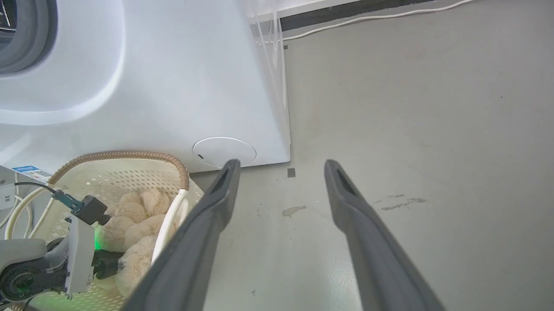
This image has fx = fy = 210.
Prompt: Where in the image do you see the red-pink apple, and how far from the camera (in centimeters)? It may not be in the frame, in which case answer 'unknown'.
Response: unknown

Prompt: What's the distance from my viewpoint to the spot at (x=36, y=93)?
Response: The depth is 27.9 cm.

